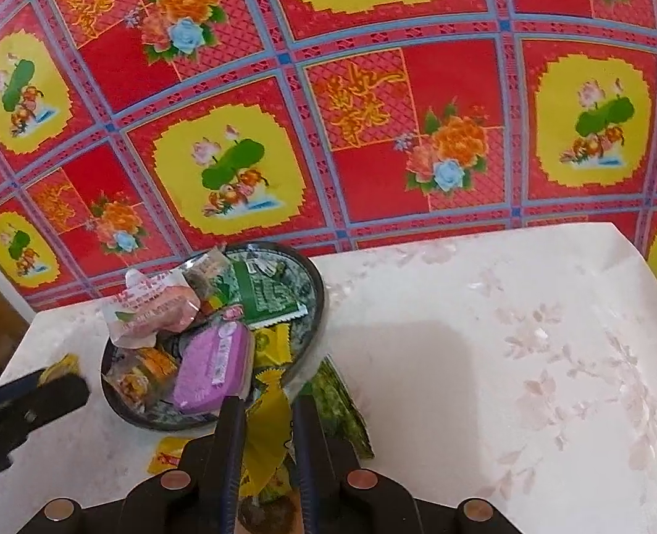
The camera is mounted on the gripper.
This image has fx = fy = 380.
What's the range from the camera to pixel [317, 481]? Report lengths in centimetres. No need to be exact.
7 centimetres.

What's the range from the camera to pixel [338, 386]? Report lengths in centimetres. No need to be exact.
18 centimetres.

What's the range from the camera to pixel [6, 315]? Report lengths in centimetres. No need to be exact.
40 centimetres.

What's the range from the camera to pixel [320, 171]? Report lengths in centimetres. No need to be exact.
28 centimetres.

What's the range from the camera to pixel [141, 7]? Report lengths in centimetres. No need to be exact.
19 centimetres.

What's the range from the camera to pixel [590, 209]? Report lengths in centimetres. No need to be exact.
27 centimetres.

